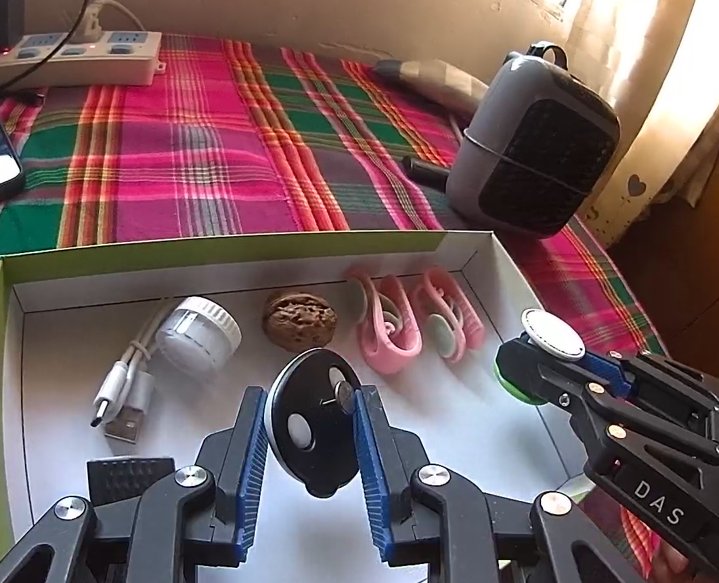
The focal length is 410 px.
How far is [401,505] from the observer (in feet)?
0.243

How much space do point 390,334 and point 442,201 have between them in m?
0.153

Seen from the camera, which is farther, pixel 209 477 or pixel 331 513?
pixel 331 513

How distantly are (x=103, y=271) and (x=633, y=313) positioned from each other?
0.432 meters

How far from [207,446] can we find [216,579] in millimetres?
59

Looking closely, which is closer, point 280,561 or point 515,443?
point 280,561

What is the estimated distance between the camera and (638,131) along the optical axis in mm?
395

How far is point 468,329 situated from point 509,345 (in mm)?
36

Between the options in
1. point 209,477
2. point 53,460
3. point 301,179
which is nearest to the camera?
point 209,477

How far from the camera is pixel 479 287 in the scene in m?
0.236

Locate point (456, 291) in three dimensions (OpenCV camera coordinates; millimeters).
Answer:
(51, 0, 208)

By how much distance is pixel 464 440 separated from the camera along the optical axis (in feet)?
0.572

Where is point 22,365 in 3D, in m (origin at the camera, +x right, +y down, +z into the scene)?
(-0.126, 0.028, 0.112)

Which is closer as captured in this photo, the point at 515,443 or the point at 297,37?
the point at 515,443

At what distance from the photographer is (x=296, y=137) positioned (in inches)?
10.95

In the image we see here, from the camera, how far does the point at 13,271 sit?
105 millimetres

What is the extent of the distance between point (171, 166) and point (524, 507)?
0.762ft

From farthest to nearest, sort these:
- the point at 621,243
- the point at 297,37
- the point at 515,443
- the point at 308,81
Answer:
the point at 621,243, the point at 297,37, the point at 308,81, the point at 515,443

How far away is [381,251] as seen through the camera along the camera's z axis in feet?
0.640

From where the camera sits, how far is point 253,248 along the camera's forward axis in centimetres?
15.6

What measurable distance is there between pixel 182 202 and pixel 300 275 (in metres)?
0.077

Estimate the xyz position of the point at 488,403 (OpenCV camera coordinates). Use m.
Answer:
(0.067, 0.056, 0.193)

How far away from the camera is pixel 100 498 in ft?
0.278
